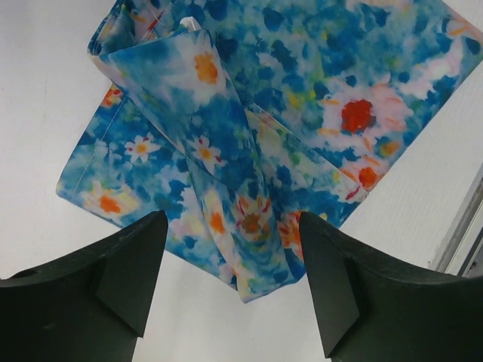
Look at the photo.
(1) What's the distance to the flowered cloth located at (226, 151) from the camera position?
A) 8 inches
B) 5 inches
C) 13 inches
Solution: B
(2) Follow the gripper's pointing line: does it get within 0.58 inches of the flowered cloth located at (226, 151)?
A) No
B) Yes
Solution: A
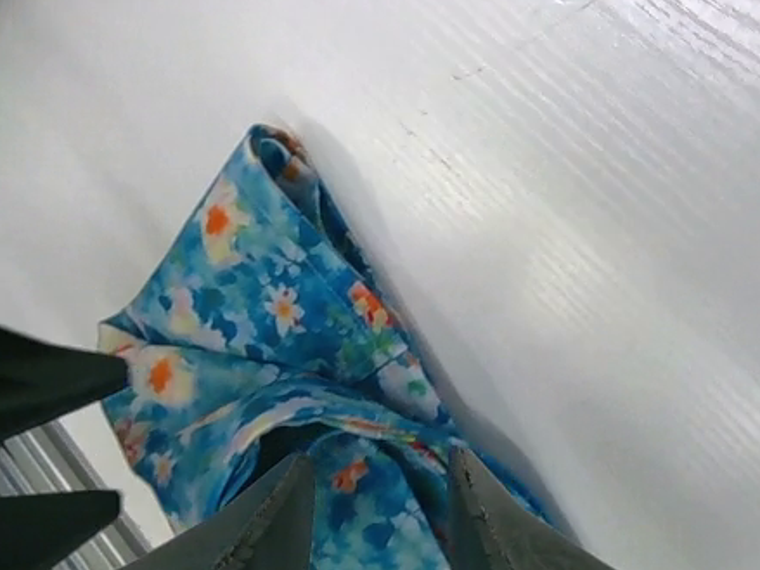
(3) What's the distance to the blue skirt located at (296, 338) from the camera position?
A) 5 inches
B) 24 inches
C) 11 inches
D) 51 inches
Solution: C
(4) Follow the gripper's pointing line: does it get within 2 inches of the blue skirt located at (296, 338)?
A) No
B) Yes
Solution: A
